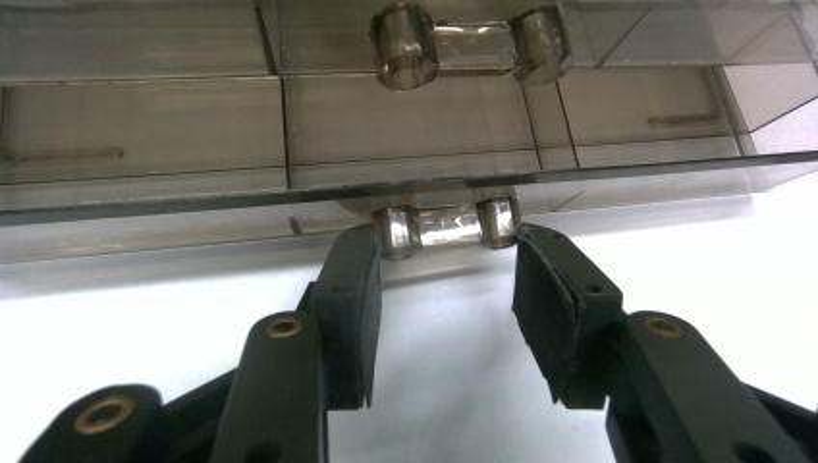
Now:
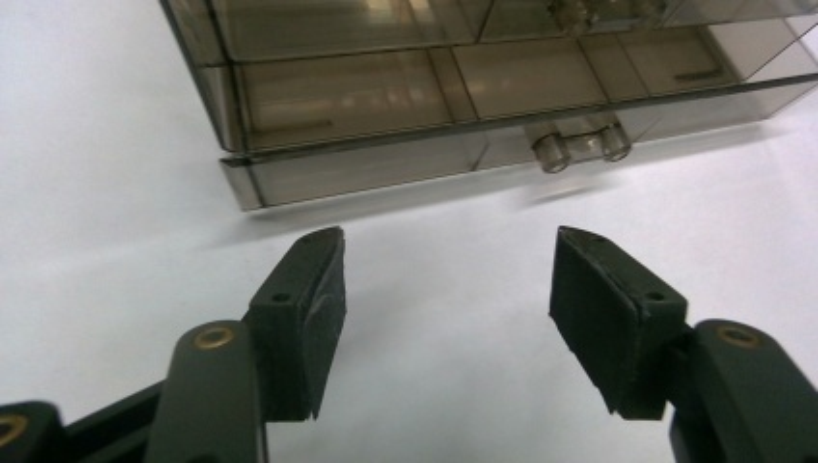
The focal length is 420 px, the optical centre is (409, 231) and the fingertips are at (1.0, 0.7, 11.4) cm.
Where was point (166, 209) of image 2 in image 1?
out of view
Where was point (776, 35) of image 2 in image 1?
[801, 82]
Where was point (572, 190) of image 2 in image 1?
[450, 269]
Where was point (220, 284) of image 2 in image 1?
out of view
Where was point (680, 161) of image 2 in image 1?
[622, 239]
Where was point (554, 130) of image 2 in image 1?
[406, 201]
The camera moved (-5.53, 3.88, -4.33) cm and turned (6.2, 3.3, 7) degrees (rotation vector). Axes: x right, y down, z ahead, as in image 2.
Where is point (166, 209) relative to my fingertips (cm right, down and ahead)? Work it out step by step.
Match in image 1: out of view, so can't triangulate
Depth by eye ≈ 13.2 cm
Right of the camera = (x − centre x) × depth ÷ focal length = (166 − 409) × 13.2 ÷ 420 = -7.6 cm
Down from the camera = (y − centre y) × depth ÷ focal length = (209 − 231) × 13.2 ÷ 420 = -0.7 cm
Offset = (right, down, depth) − fingertips = (-7.6, -0.7, 13.2) − (1.0, 0.7, 11.4) = (-8.6, -1.4, 1.8) cm
Is that point where the fingertips would close? no
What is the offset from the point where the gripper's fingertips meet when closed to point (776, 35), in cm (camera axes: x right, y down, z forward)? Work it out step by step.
Match in image 1: (801, 82)
Lens distortion: small
With the camera's turn undone = (801, 82) rotated by (-6.2, -3.3, -7) degrees = (729, 96)
Parallax in y = 96 − 35 = 61 px
Pixels from centre = 96 − 231 = -135 px
Depth = (focal length × move down − pixels from centre × move ahead) ÷ parallax = (420 × 3.88 − (-135) × (-4.33)) ÷ 61 = (1629.6 − 584.55) ÷ 61 = 1045.05 ÷ 61 = 17.1 cm
Right of the camera ≈ 15.1 cm
Down from the camera ≈ -8.0 cm
Offset = (right, down, depth) − fingertips = (15.1, -8.0, 17.1) − (1.0, 0.7, 11.4) = (14.1, -8.7, 5.7) cm
Is that point where the fingertips would close? no
